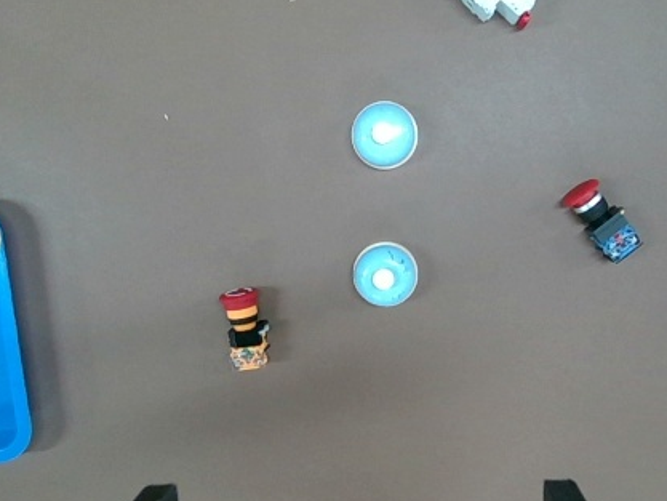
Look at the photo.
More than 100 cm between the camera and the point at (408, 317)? No.
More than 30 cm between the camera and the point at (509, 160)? Yes.
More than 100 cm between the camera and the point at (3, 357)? No.
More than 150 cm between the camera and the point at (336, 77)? No.
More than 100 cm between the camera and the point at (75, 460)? No.
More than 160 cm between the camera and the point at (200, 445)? No.
